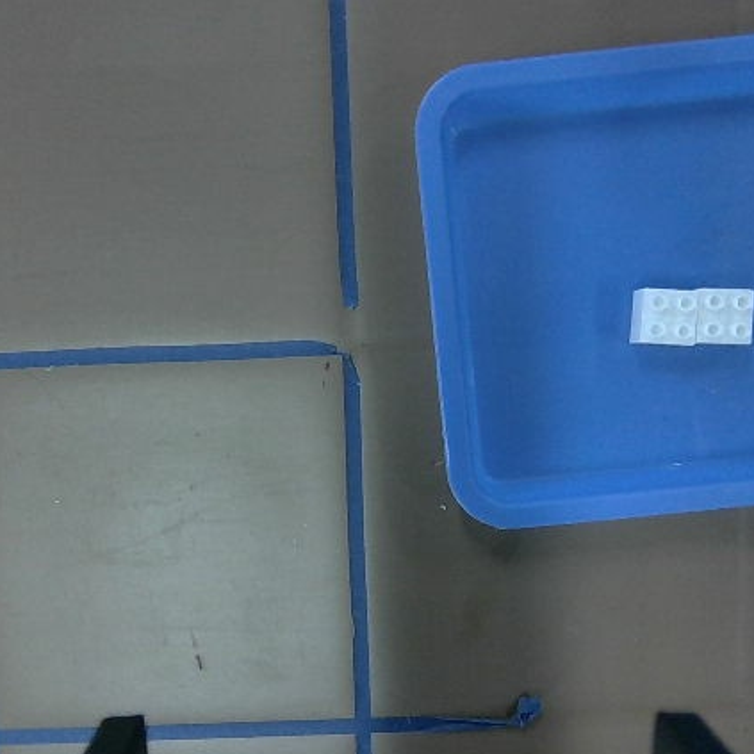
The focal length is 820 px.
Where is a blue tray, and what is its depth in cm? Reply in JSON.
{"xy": [587, 179], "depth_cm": 49.9}
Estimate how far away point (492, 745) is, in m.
0.53
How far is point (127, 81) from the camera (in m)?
0.50
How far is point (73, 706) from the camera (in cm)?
52.9
